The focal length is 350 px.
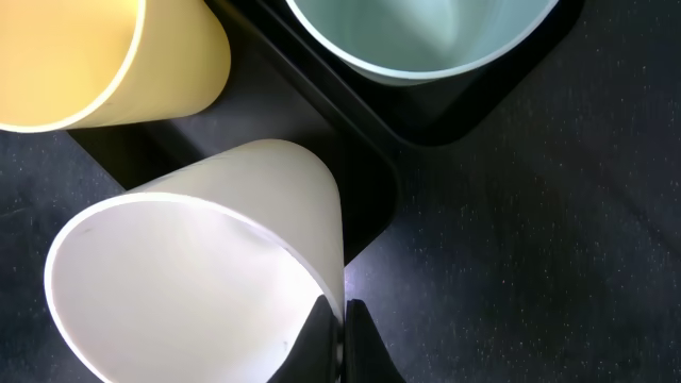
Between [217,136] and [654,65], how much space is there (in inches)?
7.93

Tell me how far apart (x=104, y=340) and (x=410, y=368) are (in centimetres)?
14.8

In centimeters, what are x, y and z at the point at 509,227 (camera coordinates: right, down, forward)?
(8.3, 1.6, 17.0)

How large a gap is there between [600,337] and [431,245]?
0.097m

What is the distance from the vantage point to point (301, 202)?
9.7cm

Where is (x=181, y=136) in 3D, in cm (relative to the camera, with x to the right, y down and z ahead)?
(-8.0, -3.0, 17.6)

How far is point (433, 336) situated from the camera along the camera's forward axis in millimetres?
183

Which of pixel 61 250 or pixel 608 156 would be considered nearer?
pixel 61 250

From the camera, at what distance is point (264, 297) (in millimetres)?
130

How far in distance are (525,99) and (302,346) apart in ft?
0.486

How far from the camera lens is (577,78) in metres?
0.155

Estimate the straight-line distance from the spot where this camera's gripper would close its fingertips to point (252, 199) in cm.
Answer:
4.1

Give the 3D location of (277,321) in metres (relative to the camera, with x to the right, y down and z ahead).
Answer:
(-0.022, 0.045, 0.123)

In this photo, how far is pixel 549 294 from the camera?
0.568 feet

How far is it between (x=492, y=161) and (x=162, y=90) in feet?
0.463

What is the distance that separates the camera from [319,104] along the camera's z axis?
169mm

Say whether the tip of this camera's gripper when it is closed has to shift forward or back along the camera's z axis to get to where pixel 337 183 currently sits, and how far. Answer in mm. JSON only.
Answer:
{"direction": "forward", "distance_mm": 74}

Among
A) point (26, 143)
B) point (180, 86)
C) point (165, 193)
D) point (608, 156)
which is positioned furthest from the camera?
point (26, 143)

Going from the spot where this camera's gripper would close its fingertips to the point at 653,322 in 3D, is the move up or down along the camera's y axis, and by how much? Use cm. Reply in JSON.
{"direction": "down", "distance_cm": 3.2}

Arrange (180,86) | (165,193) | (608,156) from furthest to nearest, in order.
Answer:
(608,156) > (180,86) > (165,193)

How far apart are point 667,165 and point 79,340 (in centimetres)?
23.0

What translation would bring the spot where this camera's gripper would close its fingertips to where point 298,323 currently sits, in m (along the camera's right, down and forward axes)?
(-0.014, 0.014, 0.019)

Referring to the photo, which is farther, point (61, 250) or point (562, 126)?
point (562, 126)

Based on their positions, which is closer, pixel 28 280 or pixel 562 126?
pixel 562 126

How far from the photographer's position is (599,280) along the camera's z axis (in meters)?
0.169

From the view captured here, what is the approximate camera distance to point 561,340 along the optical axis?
0.580 ft

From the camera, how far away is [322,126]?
170 millimetres
